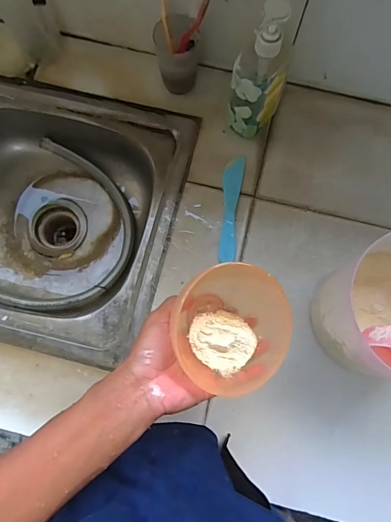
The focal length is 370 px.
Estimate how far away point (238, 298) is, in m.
0.320
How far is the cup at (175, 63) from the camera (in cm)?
55.2
